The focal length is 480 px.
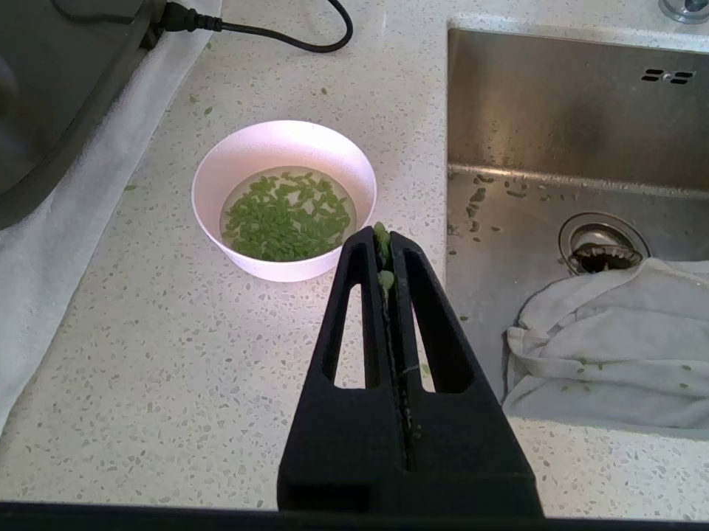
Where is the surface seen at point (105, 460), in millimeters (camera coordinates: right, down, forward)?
(-144, 113, 267)

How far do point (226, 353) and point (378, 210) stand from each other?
0.150m

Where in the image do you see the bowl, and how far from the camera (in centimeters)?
[283, 198], 33.4 centimeters

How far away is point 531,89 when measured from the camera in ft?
1.562

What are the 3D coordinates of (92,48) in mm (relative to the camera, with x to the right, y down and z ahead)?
(-164, -136, 290)

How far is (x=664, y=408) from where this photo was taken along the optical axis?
1.314ft

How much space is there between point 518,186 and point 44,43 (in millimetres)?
465

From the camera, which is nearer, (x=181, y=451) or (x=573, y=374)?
(x=181, y=451)

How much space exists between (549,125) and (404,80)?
6.90 inches

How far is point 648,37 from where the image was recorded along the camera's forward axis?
1.428 feet

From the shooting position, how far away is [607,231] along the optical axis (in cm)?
51.7

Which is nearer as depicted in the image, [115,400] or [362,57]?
[115,400]

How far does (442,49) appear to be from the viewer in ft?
1.501

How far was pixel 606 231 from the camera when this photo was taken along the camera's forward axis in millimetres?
517

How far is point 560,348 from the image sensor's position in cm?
41.3

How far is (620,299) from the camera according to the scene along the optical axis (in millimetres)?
437

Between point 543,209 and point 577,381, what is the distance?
0.684 ft
